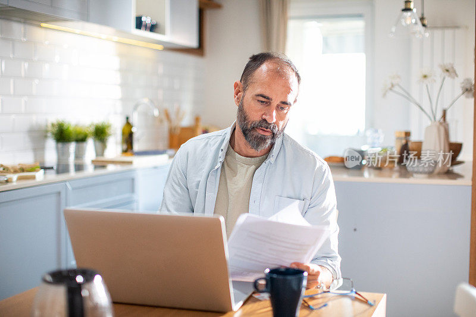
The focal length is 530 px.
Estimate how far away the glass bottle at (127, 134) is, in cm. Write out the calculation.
Edge pixels: (127, 115), (127, 153)
Physical size ≈ 28.5 cm
Size in the image = 153 − 115 = 38 px
Depth = focal length × physical size / size in the image = 530 × 28.5 / 38 = 397.5 cm
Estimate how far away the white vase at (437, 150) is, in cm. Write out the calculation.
Edge pixels: (436, 121), (435, 173)
Physical size ≈ 31.7 cm
Size in the image = √((436 − 435)² + (173 − 121)²) = 52 px
Depth = focal length × physical size / size in the image = 530 × 31.7 / 52 = 323.1 cm
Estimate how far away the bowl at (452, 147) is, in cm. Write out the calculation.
Edge pixels: (409, 150), (460, 152)
Physical size ≈ 31.7 cm
Size in the image = √((460 − 409)² + (152 − 150)²) = 51 px
Depth = focal length × physical size / size in the image = 530 × 31.7 / 51 = 329.4 cm
